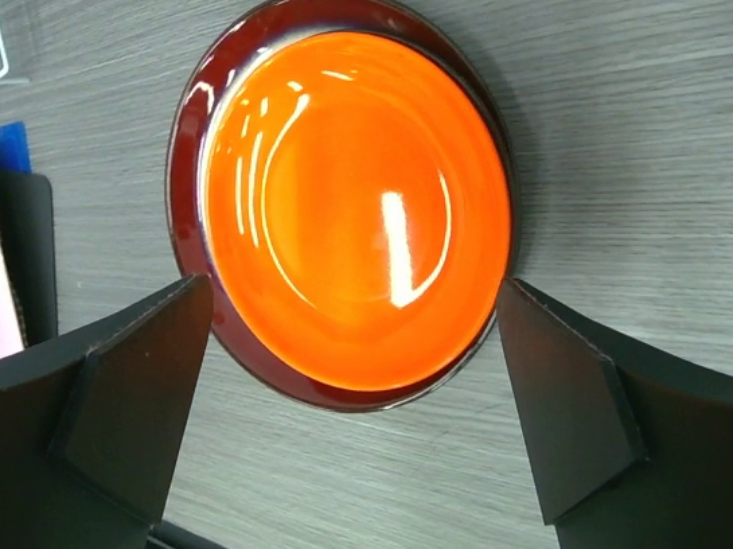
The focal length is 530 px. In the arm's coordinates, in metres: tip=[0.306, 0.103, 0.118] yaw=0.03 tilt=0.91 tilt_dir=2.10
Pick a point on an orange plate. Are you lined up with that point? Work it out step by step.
Orange plate: at (357, 206)
Where the gripper would land if it went straight down: (451, 253)
Offset right in the picture: about -0.044 m
Offset up in the picture: about 0.017 m
Picture right, in the arm's axes = (cos(yaw), sin(yaw)) = (cos(0.03), sin(0.03)) = (1.000, 0.030)
Picture up, in the arm's axes = (-sin(yaw), cos(yaw)) = (-0.030, 1.000)
Move = offset right * picture right + offset up * picture up = -0.044 * (1.000, 0.030) + 0.017 * (-0.030, 1.000) = (-0.045, 0.016) m
New position = tip + move = (0.306, 0.103) + (-0.045, 0.016) = (0.261, 0.119) m
Length of the move = sqrt((-0.045)^2 + 0.016^2) = 0.048 m
Lined up (within 0.02 m)? 0.048 >= 0.02, so no
